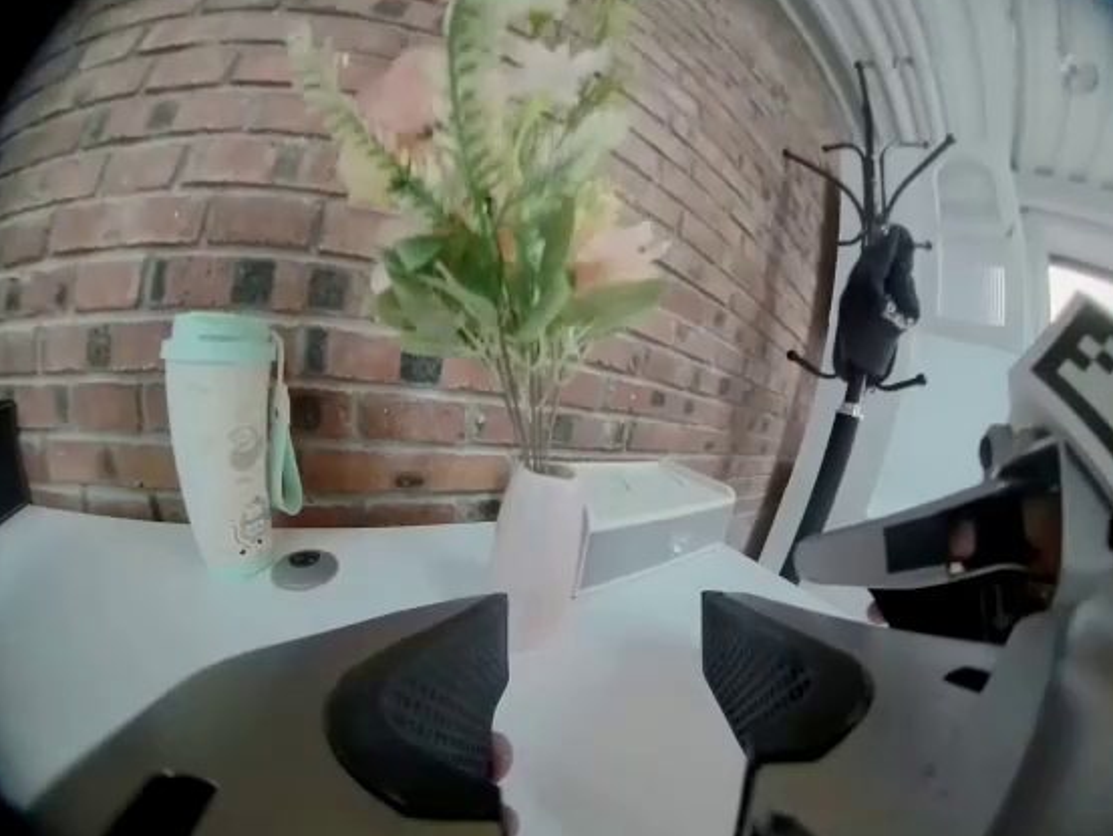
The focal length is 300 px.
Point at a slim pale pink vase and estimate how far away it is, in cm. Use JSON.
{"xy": [542, 510], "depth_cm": 16.2}
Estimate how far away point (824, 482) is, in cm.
50.5
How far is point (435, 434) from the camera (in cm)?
30.8
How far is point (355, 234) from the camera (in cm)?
20.0
